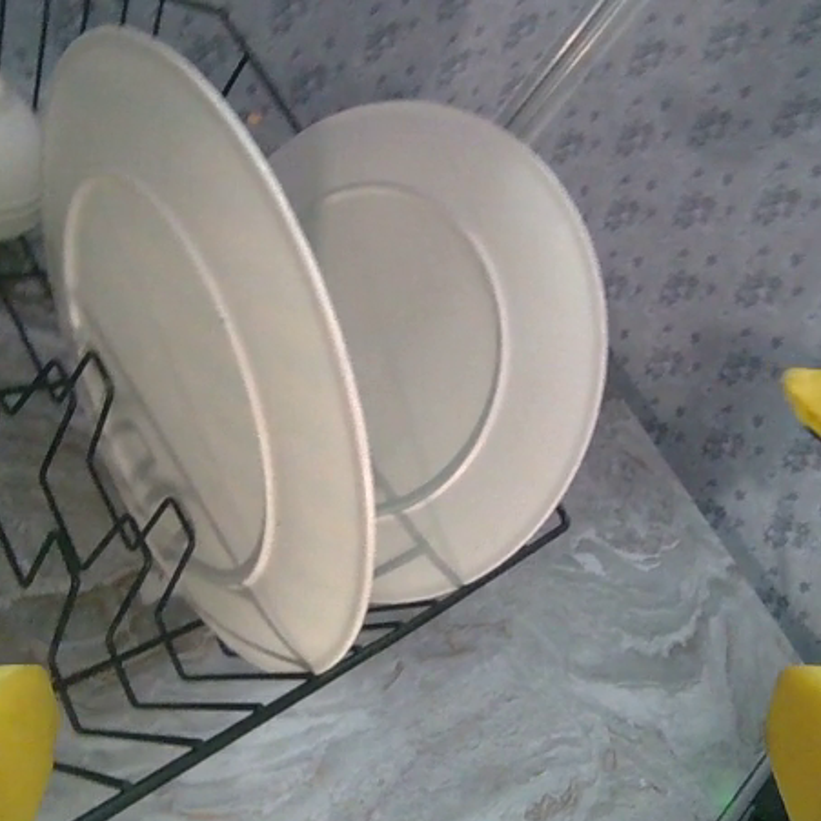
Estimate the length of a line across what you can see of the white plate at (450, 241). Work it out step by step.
Physical size: about 21.8 cm
Opposite edges: (408, 102), (513, 550)
Size in pixels = sqrt((513 - 408)^2 + (550 - 102)^2) = 460 px
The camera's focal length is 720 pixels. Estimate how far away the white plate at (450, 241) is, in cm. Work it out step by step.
Depth = focal length * physical size / size in pixels = 720 * 21.8 / 460 = 34.1 cm
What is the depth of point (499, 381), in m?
0.314
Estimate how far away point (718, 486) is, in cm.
81.9
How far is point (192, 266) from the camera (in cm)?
21.9
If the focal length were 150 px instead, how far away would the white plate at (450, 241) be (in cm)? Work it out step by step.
Depth = focal length * physical size / size in pixels = 150 * 21.8 / 460 = 7.1 cm
